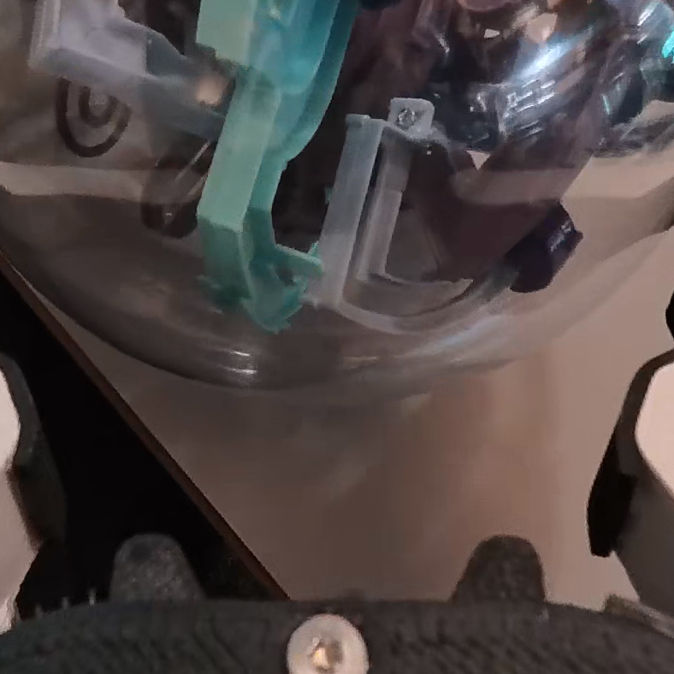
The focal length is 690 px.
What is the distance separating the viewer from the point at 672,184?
0.105 meters

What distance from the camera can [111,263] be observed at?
0.346 feet

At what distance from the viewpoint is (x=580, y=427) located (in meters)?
0.212

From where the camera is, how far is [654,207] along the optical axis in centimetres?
10.7

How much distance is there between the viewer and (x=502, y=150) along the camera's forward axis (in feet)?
0.290

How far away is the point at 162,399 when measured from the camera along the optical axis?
7.48 inches

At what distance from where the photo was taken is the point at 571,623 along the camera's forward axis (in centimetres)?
5.8

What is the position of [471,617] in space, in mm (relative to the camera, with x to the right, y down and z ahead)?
(10, 20, 58)

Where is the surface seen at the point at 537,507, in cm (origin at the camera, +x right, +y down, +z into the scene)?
(5.4, 4.1, 20.3)

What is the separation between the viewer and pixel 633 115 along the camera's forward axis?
0.295 ft

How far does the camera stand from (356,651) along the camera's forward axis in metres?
0.058

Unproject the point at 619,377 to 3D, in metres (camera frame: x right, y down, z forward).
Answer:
(0.086, 0.008, 0.220)
